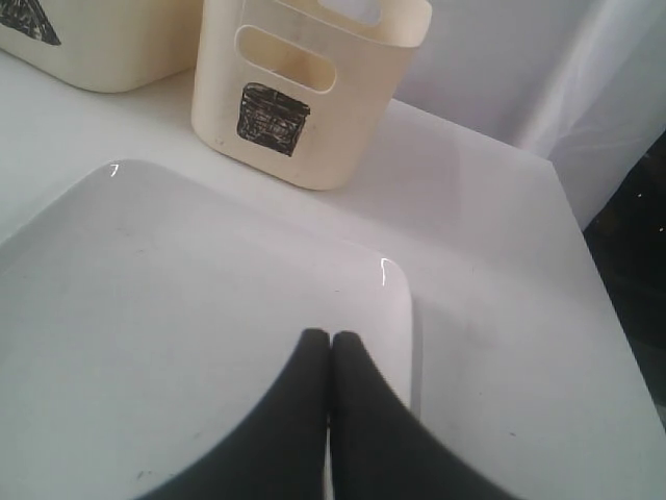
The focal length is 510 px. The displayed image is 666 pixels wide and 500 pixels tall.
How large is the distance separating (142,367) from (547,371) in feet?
0.953

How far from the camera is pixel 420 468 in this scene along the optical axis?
0.066 meters

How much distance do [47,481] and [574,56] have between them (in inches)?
28.78

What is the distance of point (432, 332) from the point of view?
0.382 meters

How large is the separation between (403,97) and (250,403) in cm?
56.3

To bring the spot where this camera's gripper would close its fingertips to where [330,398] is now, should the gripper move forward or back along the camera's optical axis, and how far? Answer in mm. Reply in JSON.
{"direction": "back", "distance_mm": 27}

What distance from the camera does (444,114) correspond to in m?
0.761

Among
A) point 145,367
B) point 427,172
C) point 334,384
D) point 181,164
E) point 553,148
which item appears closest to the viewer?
point 334,384

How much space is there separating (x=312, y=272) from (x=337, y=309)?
3.8cm

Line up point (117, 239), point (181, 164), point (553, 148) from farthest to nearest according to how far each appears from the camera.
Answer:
point (553, 148) → point (181, 164) → point (117, 239)

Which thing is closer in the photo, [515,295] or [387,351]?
[387,351]

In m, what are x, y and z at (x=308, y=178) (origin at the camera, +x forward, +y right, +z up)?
(0.462, -0.021, 0.046)

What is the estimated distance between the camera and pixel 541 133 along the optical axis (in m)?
0.749

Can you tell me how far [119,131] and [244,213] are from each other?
0.141 metres

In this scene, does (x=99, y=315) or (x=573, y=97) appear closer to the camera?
(x=99, y=315)

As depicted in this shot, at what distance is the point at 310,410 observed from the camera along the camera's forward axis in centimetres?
8.2

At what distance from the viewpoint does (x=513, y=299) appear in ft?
1.470

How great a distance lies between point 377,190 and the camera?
51.5 centimetres

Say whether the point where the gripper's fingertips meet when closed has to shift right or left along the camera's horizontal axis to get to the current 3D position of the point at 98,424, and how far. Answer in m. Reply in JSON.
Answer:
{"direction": "left", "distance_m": 0.114}

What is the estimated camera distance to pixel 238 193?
43.6cm

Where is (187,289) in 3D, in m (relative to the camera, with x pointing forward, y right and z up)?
(0.337, -0.094, -0.039)

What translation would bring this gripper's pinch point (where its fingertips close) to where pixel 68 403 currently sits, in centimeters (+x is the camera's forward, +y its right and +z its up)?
(13.8, -13.0, -5.5)

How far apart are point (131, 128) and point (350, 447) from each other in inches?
17.46

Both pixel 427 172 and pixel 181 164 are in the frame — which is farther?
pixel 427 172

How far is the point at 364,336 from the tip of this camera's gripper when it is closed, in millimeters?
240

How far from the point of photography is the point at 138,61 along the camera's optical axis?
0.482 metres

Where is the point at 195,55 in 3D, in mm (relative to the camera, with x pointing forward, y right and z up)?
(576, -152, 194)
